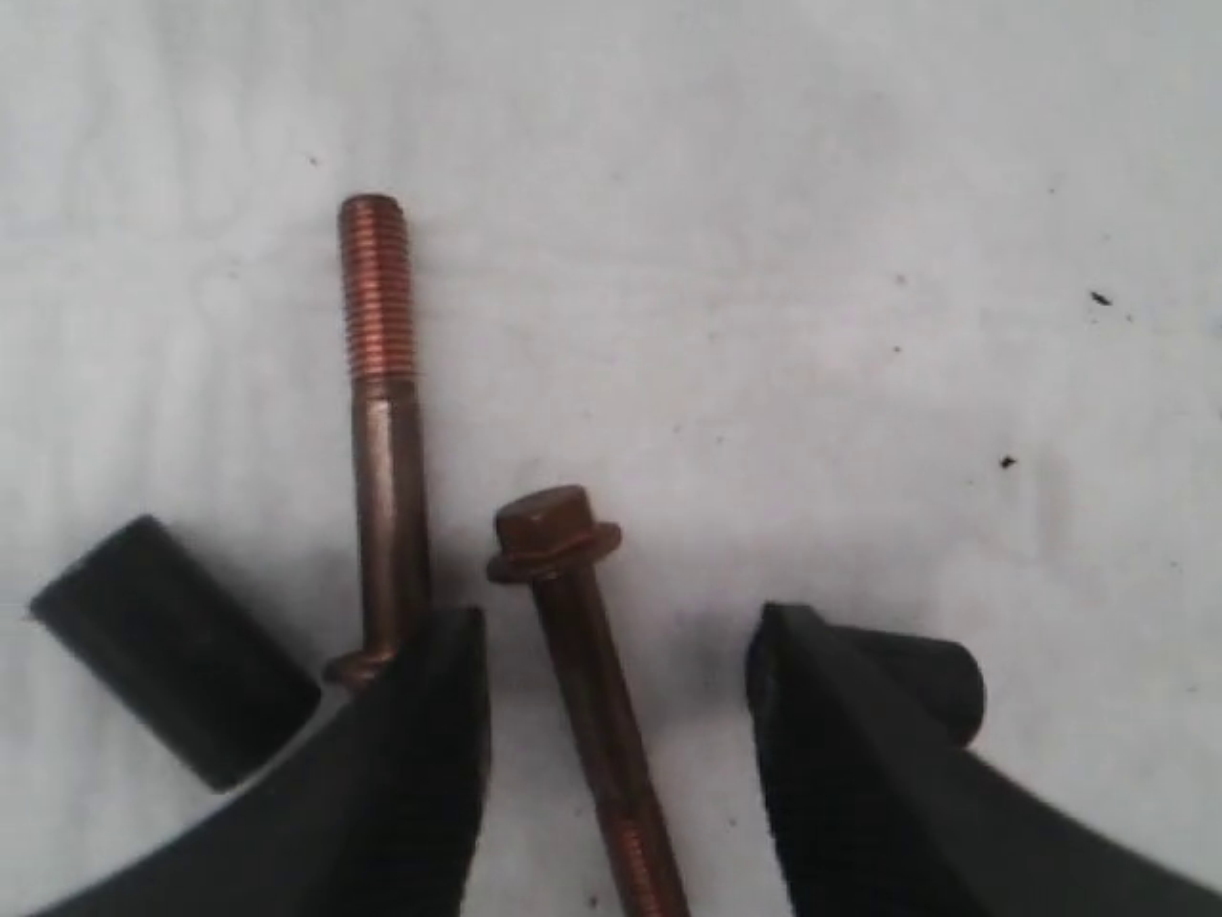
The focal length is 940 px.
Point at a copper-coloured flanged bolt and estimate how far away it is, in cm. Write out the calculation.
Location: (596, 746)
Edges: (542, 491), (609, 862)
Span in the image = √((609 - 542)² + (862 - 491)²) = 377 px
Physical span ≈ 5.7 cm
Distance = focal length · physical span / span in the image = 940 · 5.7 / 377 = 14.2 cm
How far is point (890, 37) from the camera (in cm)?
16.5
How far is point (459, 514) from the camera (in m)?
0.142
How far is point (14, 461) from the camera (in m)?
0.126
